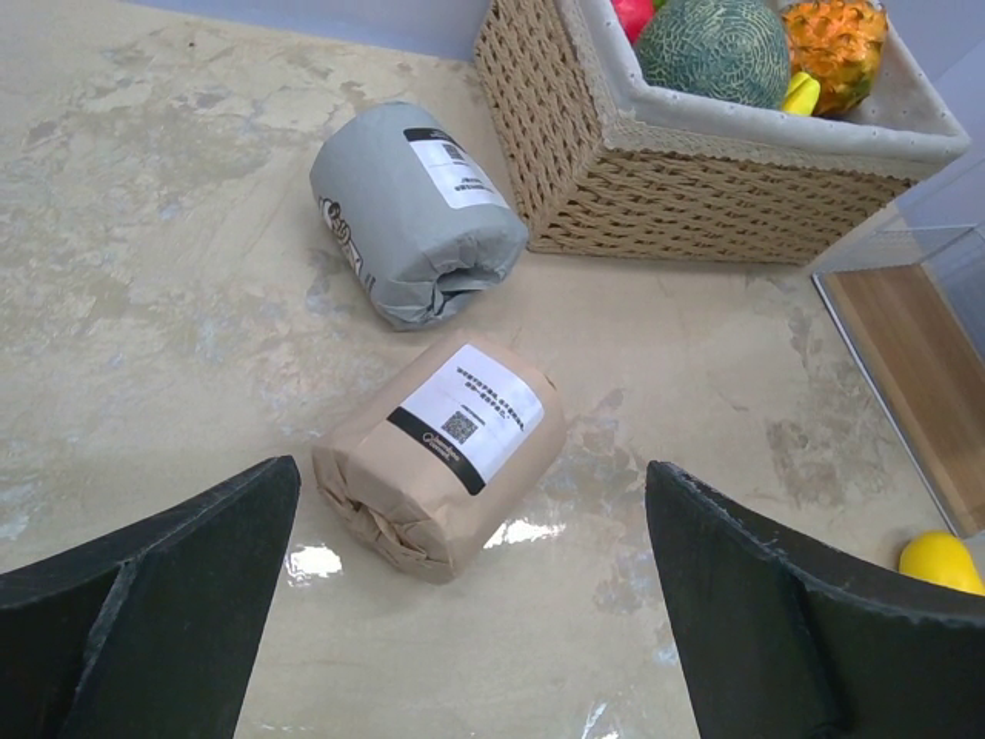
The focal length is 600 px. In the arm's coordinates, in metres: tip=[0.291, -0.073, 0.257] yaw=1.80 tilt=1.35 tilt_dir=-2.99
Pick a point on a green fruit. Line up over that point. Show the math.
Green fruit: at (719, 50)
Going straight down, the gripper lands at: (344, 600)
Error right in the picture: about 0.185 m
Error up in the picture: about 0.337 m
Picture right, in the arm's axes = (cos(yaw), sin(yaw)) = (cos(1.80), sin(1.80)) = (-0.227, 0.974)
Picture up, in the arm's axes = (-sin(yaw), cos(yaw)) = (-0.974, -0.227)
Move = error right * picture right + error up * picture up = 0.185 * (-0.227, 0.974) + 0.337 * (-0.974, -0.227) = (-0.370, 0.104) m
Target = tip + move = (0.291, -0.073) + (-0.370, 0.104) = (-0.079, 0.031) m
Distance to move = sqrt((-0.370)^2 + 0.104^2) = 0.384 m
Lined up already (within 0.02 m)? 0.384 >= 0.02, so no
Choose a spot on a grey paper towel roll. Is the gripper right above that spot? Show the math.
Grey paper towel roll: at (428, 234)
Going straight down, the gripper lands at: (344, 600)
Error right in the picture: about 0.014 m
Error up in the picture: about 0.200 m
Picture right, in the arm's axes = (cos(yaw), sin(yaw)) = (cos(1.80), sin(1.80)) = (-0.227, 0.974)
Picture up, in the arm's axes = (-sin(yaw), cos(yaw)) = (-0.974, -0.227)
Move = error right * picture right + error up * picture up = 0.014 * (-0.227, 0.974) + 0.200 * (-0.974, -0.227) = (-0.198, -0.032) m
Target = tip + move = (0.291, -0.073) + (-0.198, -0.032) = (0.093, -0.105) m
Distance to move = sqrt((-0.198)^2 + (-0.032)^2) = 0.201 m
Lined up (within 0.02 m)? 0.201 >= 0.02, so no
